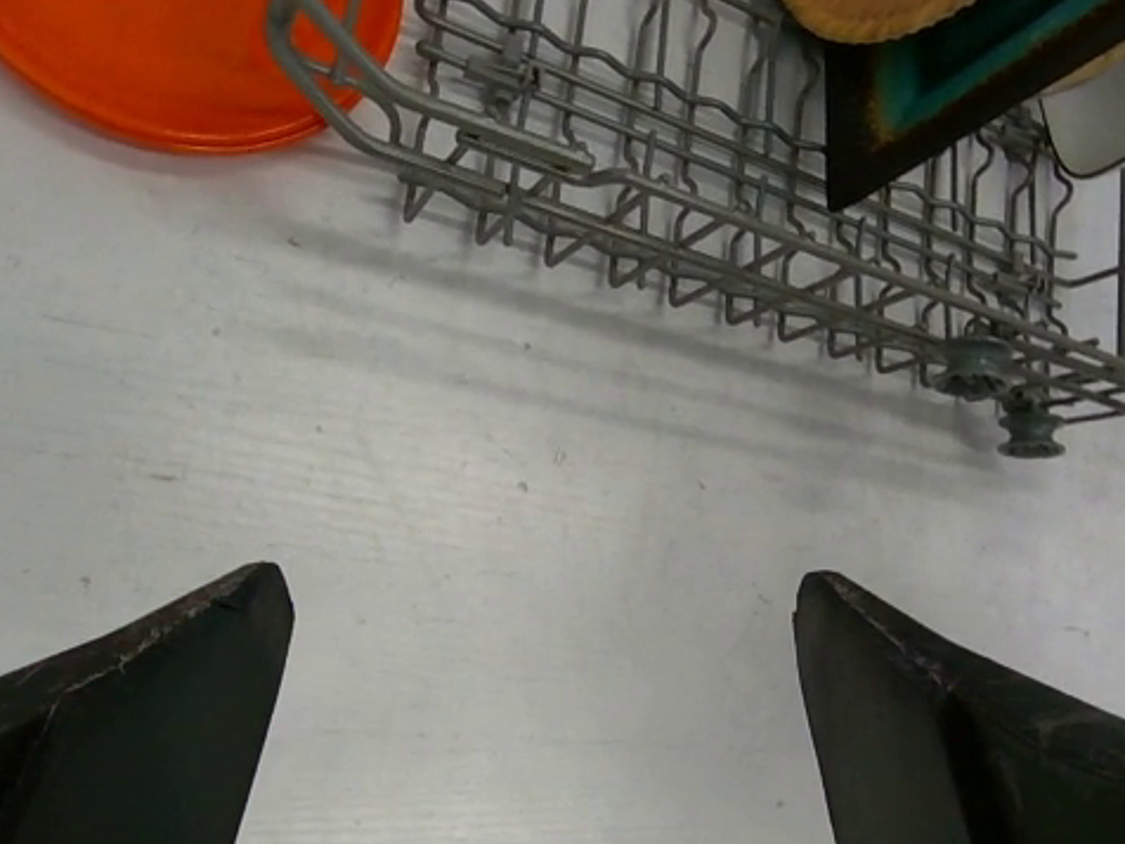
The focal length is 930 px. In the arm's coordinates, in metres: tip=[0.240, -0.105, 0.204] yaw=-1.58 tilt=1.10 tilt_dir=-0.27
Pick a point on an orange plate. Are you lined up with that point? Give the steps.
Orange plate: at (128, 10)
Spot straight below the gripper: (303, 610)
Error right in the image ~ -0.071 m
Error up in the image ~ 0.196 m
Image right, in the arm's axes = (cos(yaw), sin(yaw)) = (cos(-1.58), sin(-1.58)) = (-0.009, -1.000)
Image up, in the arm's axes = (-sin(yaw), cos(yaw)) = (1.000, -0.009)
Move = error right * image right + error up * image up = -0.071 * (-0.009, -1.000) + 0.196 * (1.000, -0.009) = (0.197, 0.069) m
Target = tip + move = (0.240, -0.105) + (0.197, 0.069) = (0.437, -0.036) m
Distance to move = sqrt(0.197**2 + 0.069**2) = 0.209 m
Lined up (within 0.02 m)? 0.209 >= 0.02, so no
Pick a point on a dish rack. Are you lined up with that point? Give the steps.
Dish rack: at (613, 98)
Spot straight below the gripper: (303, 610)
Error right in the image ~ 0.111 m
Error up in the image ~ 0.212 m
Image right, in the arm's axes = (cos(yaw), sin(yaw)) = (cos(-1.58), sin(-1.58)) = (-0.009, -1.000)
Image up, in the arm's axes = (-sin(yaw), cos(yaw)) = (1.000, -0.009)
Move = error right * image right + error up * image up = 0.111 * (-0.009, -1.000) + 0.212 * (1.000, -0.009) = (0.211, -0.113) m
Target = tip + move = (0.240, -0.105) + (0.211, -0.113) = (0.451, -0.218) m
Distance to move = sqrt(0.211**2 + (-0.113)**2) = 0.239 m
Lined up (within 0.02 m)? 0.239 >= 0.02, so no
